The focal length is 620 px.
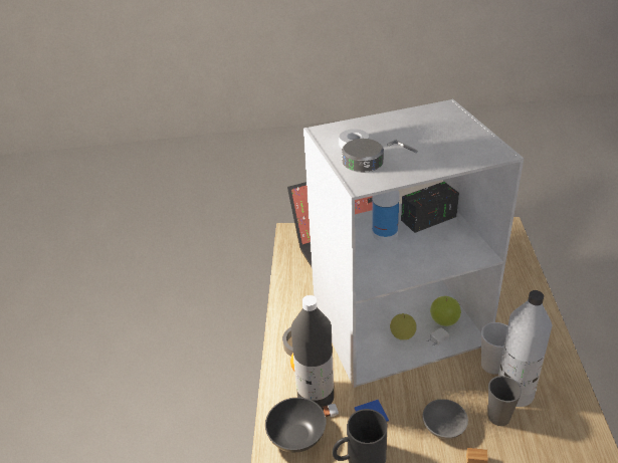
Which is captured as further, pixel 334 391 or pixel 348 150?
pixel 334 391

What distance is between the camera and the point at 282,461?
137.1 centimetres

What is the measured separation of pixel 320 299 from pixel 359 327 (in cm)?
12.8

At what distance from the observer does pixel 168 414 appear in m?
2.62

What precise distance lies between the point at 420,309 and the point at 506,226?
41.8cm

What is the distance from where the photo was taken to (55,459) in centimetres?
248.9

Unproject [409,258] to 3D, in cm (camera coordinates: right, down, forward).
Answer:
(23.4, 6.3, 144.7)

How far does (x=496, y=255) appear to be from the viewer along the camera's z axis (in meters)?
1.44

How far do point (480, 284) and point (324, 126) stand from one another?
1.852 ft

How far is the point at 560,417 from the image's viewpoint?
4.648ft

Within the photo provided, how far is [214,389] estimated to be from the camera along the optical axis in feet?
8.90

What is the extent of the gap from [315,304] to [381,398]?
0.34m

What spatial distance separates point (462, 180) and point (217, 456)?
1548mm

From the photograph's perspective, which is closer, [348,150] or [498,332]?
[348,150]

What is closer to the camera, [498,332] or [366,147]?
[366,147]

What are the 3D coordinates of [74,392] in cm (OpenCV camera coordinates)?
(-100.1, 68.7, 274.1)

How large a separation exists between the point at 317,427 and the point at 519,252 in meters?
0.85

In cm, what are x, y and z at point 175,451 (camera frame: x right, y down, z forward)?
(-51.8, 85.4, 248.6)

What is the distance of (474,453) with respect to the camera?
133.1 centimetres

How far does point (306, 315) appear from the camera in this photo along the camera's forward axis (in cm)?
131.7

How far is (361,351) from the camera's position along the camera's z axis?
159.4cm
